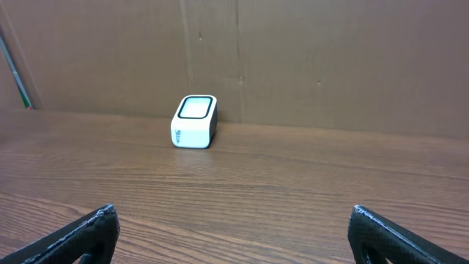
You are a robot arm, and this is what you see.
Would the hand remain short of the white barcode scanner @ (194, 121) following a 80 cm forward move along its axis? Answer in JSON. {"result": false}
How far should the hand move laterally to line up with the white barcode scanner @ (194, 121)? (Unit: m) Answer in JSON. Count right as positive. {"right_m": -0.086}
